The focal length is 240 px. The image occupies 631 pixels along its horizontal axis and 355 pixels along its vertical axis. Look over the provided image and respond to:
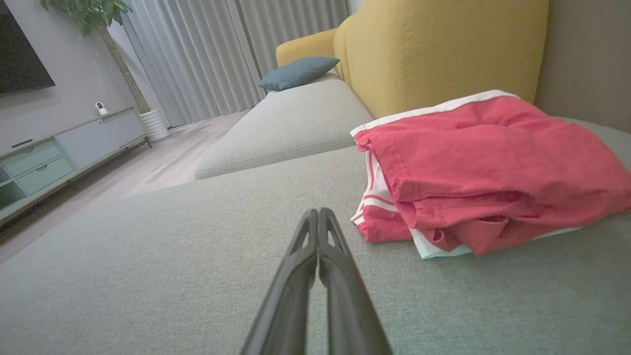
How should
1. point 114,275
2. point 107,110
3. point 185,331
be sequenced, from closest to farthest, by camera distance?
point 185,331
point 114,275
point 107,110

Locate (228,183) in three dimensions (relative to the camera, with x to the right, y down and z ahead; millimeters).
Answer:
(-154, -25, 428)

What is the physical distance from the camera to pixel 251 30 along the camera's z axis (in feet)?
10.694

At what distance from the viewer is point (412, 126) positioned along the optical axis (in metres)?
0.246

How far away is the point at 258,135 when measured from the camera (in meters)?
0.724

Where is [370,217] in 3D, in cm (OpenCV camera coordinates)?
(4.9, 1.8, 21.8)

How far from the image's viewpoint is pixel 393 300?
0.176 meters

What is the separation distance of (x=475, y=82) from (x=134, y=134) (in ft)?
10.812

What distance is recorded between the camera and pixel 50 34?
2.239 m

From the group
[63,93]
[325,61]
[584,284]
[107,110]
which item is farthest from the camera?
[107,110]

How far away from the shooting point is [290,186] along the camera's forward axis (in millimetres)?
347

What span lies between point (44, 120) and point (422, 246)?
3.294 m

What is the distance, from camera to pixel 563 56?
437 millimetres

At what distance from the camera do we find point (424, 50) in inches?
18.56

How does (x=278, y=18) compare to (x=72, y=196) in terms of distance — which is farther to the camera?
(x=278, y=18)

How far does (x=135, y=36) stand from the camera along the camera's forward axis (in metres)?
3.274

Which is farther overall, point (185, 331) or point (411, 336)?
point (185, 331)

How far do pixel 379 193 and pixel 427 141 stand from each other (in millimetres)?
63

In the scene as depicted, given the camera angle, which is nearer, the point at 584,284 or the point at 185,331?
the point at 584,284

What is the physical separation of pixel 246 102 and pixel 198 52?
0.911 metres

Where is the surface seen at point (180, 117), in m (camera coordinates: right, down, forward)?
(-2.190, -1.284, 3.880)

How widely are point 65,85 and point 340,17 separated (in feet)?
10.602

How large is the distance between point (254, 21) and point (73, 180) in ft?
9.250
